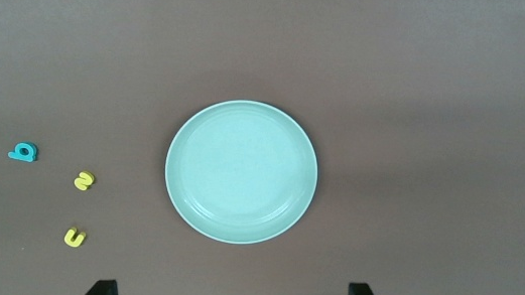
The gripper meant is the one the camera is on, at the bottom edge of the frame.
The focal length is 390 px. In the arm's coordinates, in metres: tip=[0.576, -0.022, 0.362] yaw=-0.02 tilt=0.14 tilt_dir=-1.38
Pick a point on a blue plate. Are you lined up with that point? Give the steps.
Blue plate: pixel (241, 162)
Spot straight below the gripper: (243, 127)
Offset right in the image ≈ -0.003 m
Offset up in the image ≈ -0.048 m
Image right, in the arm's axes = (cos(yaw), sin(yaw)) = (cos(-0.02), sin(-0.02)) = (1.000, -0.020)
Image up, in the arm's axes = (-sin(yaw), cos(yaw)) = (0.020, 1.000)
Move = offset right * image right + offset up * image up = -0.003 * (1.000, -0.020) + (-0.048) * (0.020, 1.000) = (-0.004, -0.048) m
Goal = tip + move = (0.576, -0.022) + (-0.004, -0.048) = (0.572, -0.070) m
Distance to move = sqrt((-0.004)^2 + (-0.048)^2) = 0.048 m
Lined up (within 0.02 m)? 0.048 >= 0.02, so no
